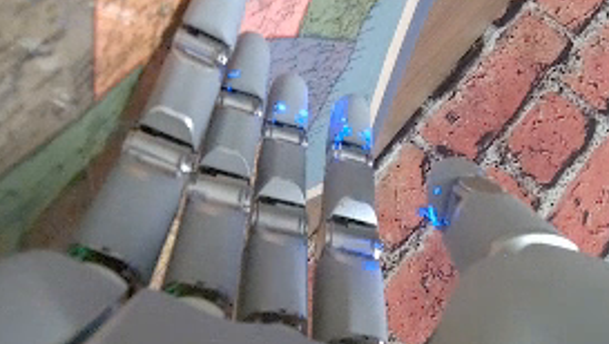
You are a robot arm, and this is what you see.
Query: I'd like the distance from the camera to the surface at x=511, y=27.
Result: 20 in or so.
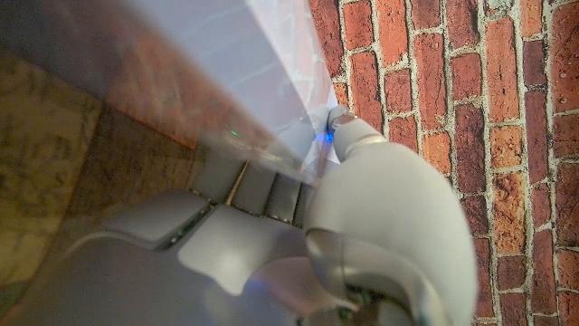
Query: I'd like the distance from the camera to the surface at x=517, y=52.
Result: 16 in or so.
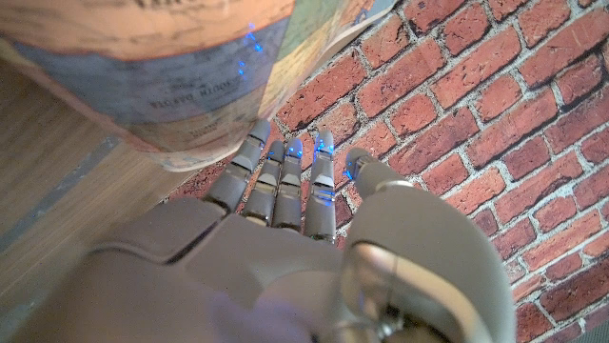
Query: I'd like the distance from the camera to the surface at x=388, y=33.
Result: 16 in or so.
